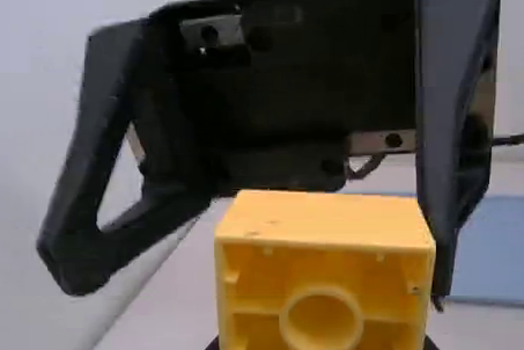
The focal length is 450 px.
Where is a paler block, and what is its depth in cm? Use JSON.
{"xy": [325, 274], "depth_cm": 6.9}
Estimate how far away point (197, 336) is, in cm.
54.0
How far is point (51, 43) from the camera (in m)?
0.479
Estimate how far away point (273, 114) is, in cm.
15.7
